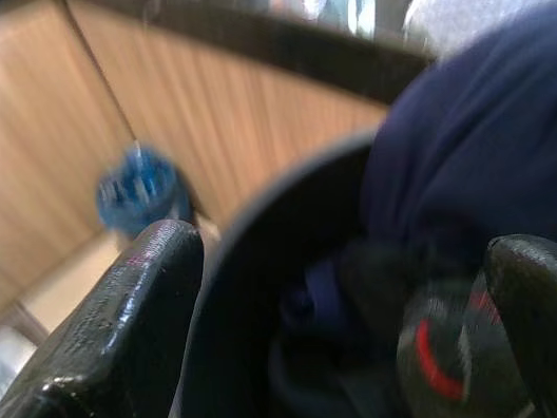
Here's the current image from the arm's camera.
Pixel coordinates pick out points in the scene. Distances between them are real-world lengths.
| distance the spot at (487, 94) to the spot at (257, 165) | 69.3cm |
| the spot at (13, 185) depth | 109.7cm |
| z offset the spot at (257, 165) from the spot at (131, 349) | 79.1cm |
